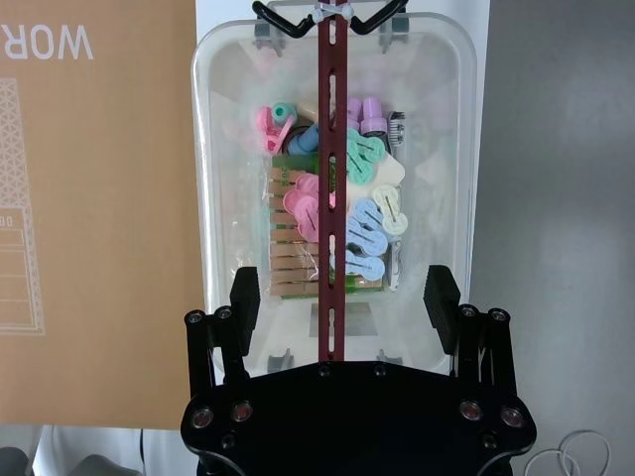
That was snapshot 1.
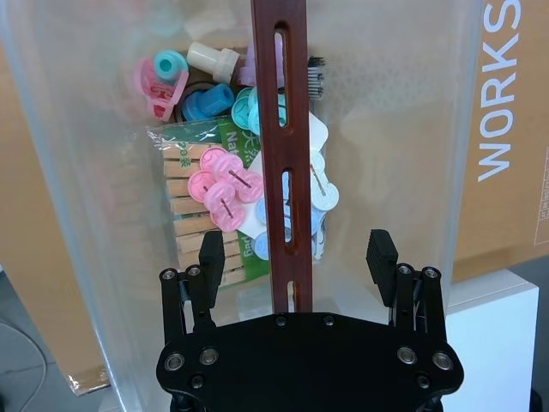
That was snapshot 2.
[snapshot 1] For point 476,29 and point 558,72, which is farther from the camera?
Point 558,72 is further away.
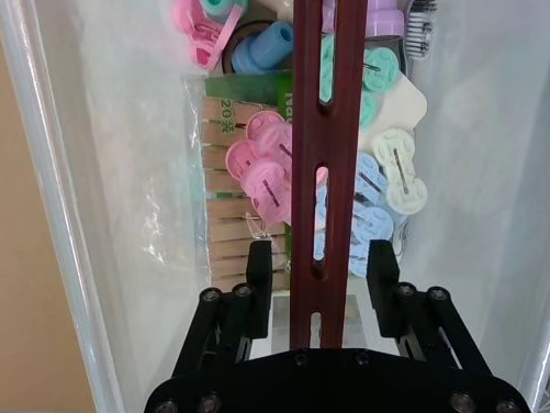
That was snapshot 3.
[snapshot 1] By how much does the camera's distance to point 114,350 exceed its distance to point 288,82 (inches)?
4.6 inches more distance.
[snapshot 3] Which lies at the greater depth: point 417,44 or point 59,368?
That's point 59,368.
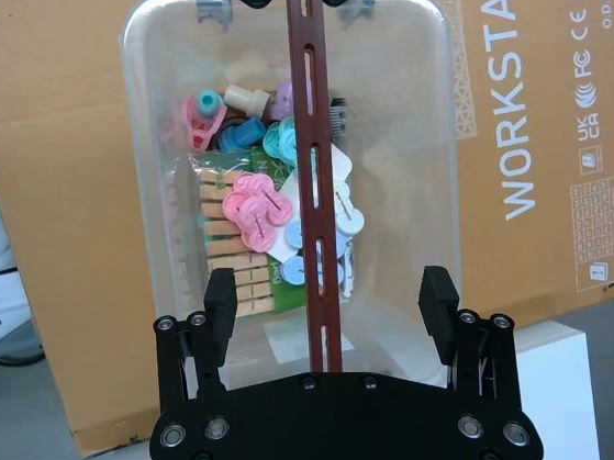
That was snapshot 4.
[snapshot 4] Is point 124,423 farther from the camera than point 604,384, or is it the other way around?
Farther: point 604,384
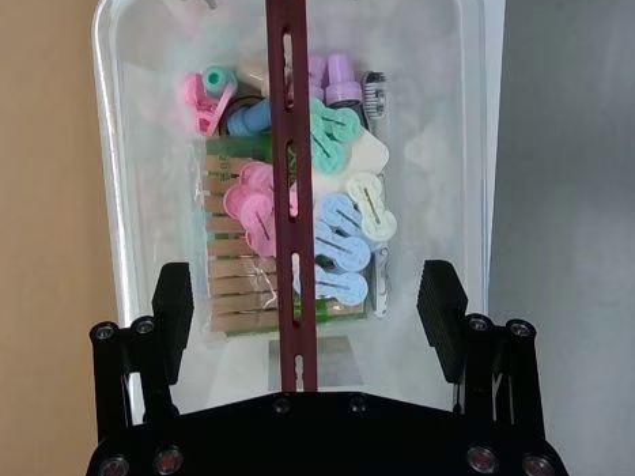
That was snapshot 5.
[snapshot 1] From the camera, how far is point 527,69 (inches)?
Maybe 38.4 inches.
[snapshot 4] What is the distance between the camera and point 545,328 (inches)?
I'd say 19.3 inches.
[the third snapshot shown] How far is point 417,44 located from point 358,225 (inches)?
It's about 4.5 inches.
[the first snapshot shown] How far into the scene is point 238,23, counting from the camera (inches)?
It's 10.5 inches away.
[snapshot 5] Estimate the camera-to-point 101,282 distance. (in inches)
Approximately 18.4 inches.
